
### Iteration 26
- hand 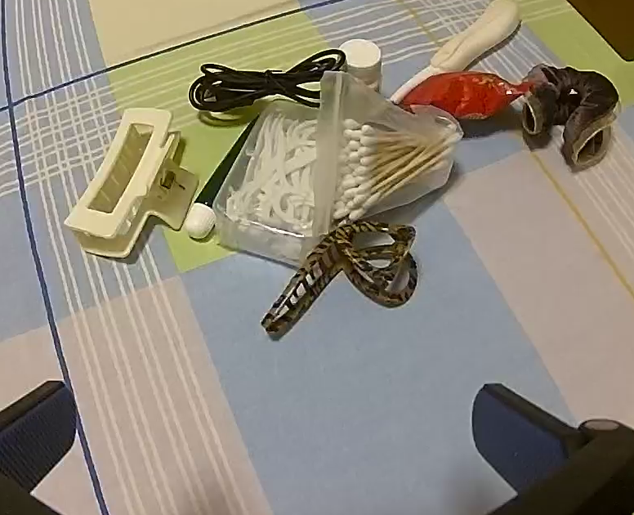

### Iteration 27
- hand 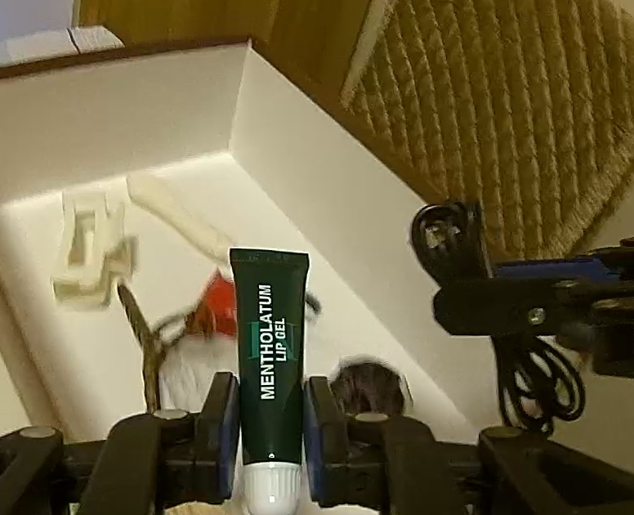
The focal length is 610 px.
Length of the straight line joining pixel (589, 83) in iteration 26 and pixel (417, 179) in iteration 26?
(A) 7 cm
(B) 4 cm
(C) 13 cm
C
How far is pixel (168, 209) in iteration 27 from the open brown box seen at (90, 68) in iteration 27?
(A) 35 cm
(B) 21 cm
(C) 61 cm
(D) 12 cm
D
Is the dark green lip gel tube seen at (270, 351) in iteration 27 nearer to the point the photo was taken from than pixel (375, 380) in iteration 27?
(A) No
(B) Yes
B
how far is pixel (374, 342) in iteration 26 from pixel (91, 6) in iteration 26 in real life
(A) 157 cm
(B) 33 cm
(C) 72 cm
B
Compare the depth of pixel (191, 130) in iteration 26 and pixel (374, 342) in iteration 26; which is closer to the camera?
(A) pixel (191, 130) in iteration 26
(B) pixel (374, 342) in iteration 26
B
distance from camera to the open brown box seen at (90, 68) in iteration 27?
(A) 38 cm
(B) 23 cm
A
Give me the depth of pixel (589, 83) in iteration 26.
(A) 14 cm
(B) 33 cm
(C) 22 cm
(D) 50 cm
B
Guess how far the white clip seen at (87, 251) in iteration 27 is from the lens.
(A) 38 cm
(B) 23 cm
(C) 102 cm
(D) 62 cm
A
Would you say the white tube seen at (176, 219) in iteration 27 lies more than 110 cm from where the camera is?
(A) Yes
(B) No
B
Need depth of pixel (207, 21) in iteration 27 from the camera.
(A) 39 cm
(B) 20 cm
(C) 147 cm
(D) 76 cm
D
